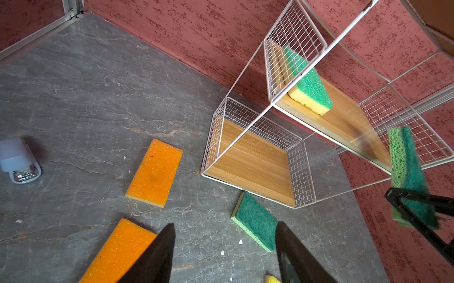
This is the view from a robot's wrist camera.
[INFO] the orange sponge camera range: 12.1 in
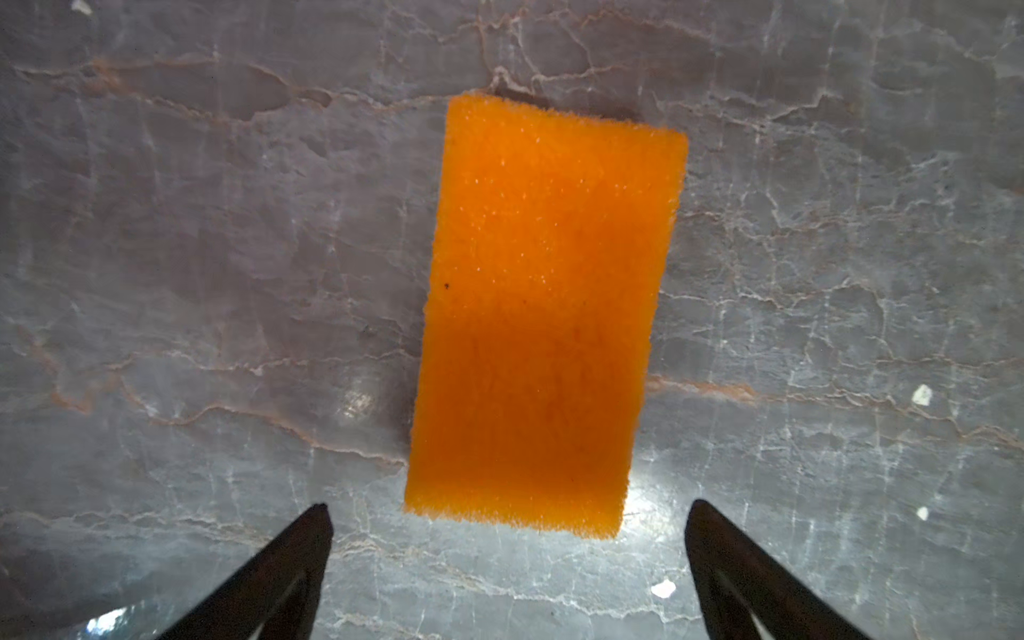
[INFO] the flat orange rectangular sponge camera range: 4.1 in
